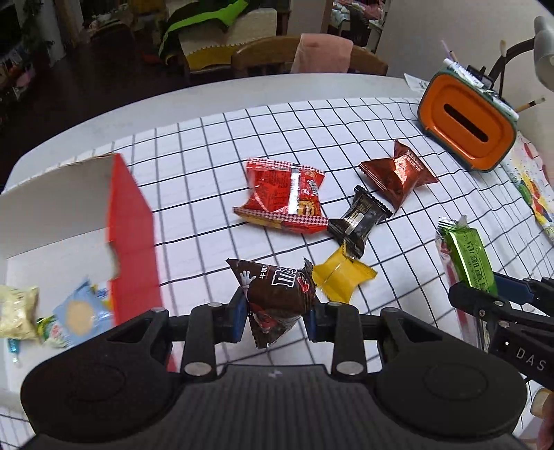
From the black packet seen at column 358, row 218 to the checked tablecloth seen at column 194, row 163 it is 22.4 centimetres.
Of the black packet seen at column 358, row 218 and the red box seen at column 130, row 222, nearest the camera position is the red box.
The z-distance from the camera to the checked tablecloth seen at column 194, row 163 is 33.4 centimetres.
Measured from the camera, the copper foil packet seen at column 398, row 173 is 30.2 centimetres away.
